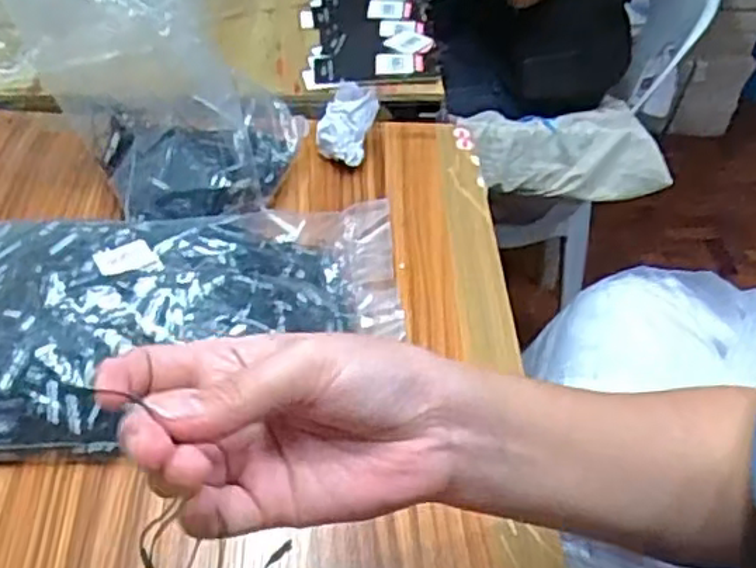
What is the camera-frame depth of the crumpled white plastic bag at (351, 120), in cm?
63.4
